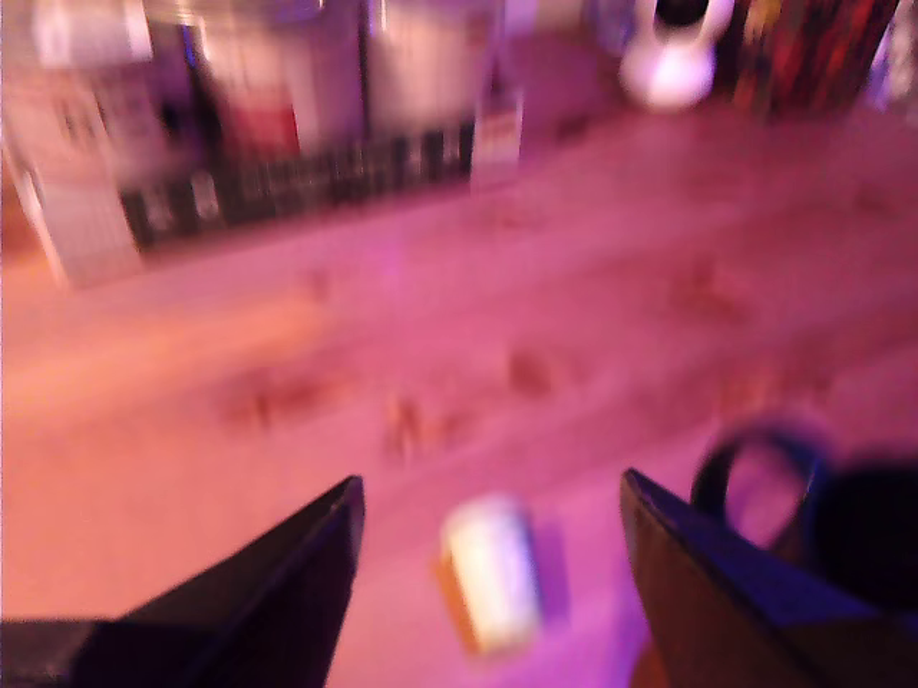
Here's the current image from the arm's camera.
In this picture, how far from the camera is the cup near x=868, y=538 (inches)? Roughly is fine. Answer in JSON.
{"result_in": 7}
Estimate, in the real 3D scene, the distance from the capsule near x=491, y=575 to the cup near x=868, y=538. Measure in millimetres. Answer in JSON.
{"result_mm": 115}
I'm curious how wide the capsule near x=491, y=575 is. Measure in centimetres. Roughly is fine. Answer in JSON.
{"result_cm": 3}
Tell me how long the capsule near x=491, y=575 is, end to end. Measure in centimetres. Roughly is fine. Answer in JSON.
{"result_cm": 6}
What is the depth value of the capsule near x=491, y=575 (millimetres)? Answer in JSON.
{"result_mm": 225}
